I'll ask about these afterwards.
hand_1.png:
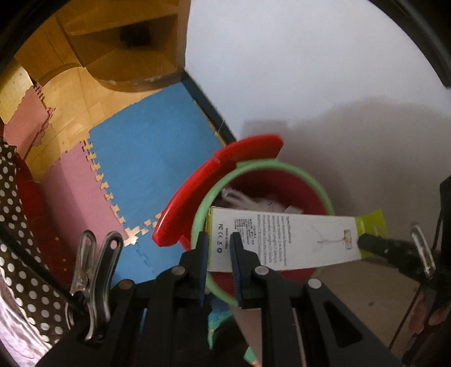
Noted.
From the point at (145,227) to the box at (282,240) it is 66.4 centimetres.
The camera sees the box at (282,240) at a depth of 13.0 centimetres.
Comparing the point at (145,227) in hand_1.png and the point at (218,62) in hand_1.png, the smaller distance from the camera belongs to the point at (218,62) in hand_1.png.
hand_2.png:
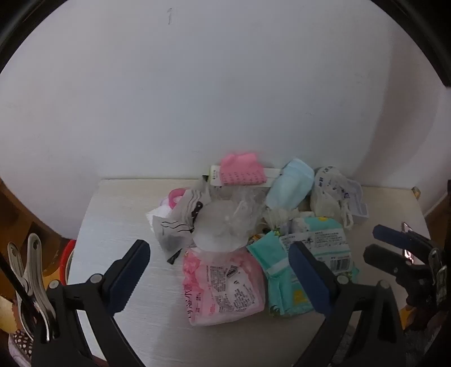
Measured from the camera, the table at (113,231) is 26.0 centimetres away.
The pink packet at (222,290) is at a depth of 21.4 centimetres.
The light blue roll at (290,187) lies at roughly 27.9 centimetres from the camera.
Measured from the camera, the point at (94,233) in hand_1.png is 62.7 centimetres away.
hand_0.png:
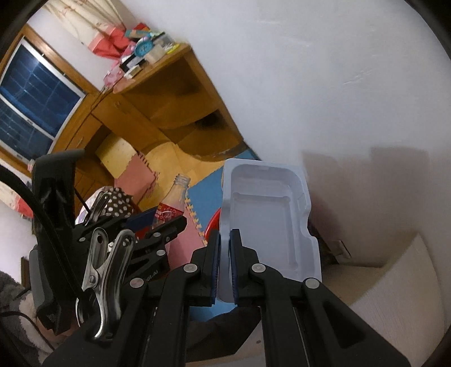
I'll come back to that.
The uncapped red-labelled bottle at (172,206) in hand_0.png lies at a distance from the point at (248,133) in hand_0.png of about 72.0 centimetres.
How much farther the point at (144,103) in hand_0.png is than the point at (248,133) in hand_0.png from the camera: 14.4 centimetres.
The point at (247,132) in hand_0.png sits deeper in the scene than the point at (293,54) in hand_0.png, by 65.5 centimetres.
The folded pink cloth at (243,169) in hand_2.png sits 29.9 centimetres from the camera.
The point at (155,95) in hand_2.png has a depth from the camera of 21.0 centimetres.
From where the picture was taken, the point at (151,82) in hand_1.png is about 63.9 centimetres away.
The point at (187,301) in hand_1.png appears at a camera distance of 6.6 centimetres.
